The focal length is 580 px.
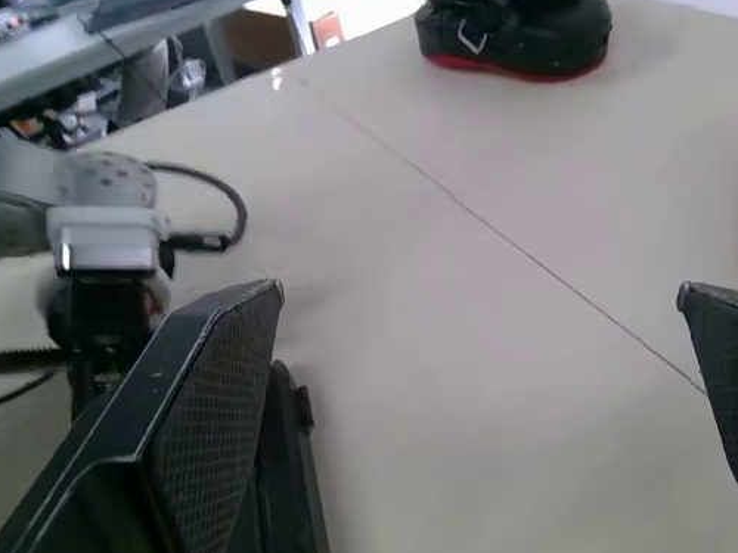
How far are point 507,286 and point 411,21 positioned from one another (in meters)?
0.52

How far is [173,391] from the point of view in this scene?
6.4cm

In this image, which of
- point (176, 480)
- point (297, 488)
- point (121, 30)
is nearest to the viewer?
point (176, 480)

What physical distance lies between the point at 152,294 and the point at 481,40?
421mm

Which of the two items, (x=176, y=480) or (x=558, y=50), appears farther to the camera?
(x=558, y=50)

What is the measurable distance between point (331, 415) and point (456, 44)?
43.8 centimetres

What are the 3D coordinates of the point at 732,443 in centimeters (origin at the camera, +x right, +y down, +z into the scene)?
(5.3, 2.4, 8.2)

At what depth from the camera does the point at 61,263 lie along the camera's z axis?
0.30m

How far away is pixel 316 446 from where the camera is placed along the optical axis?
31.4cm

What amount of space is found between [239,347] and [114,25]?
121.2cm

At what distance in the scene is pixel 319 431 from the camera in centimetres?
32.1

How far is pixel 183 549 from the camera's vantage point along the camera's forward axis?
0.07 meters

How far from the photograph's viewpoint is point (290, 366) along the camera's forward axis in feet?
1.19

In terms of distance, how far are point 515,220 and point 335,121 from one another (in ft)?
0.87

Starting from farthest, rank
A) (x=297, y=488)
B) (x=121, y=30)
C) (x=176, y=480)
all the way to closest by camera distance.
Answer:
(x=121, y=30), (x=297, y=488), (x=176, y=480)

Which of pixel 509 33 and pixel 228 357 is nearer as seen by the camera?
pixel 228 357

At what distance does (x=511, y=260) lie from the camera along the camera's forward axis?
15.51 inches

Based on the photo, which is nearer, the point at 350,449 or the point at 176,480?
the point at 176,480

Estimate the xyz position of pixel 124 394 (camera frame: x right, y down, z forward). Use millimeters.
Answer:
(-27, 13, 65)

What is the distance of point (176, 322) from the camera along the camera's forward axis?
7.7 centimetres

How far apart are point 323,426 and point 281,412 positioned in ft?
0.08

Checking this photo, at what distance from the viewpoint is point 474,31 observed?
580 millimetres

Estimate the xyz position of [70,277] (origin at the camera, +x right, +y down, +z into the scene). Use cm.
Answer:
(-15.3, 0.1, 30.6)
